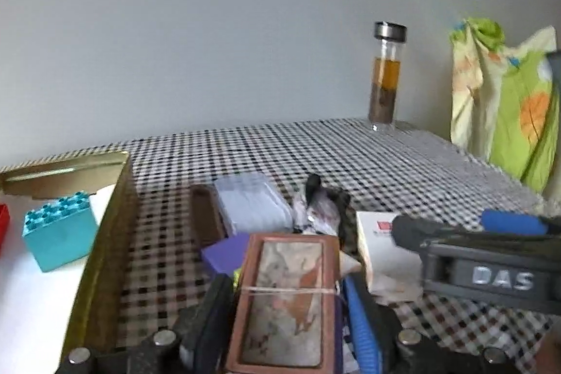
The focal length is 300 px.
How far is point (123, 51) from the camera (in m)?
0.37
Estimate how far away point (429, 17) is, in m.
0.53
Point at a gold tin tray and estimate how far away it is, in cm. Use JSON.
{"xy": [92, 326], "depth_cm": 11.6}
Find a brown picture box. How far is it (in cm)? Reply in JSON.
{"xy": [286, 332], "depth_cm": 9.7}
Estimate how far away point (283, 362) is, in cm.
8.8
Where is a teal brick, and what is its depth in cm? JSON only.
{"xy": [59, 232], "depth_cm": 17.3}
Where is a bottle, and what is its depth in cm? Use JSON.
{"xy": [391, 34], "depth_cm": 45.1}
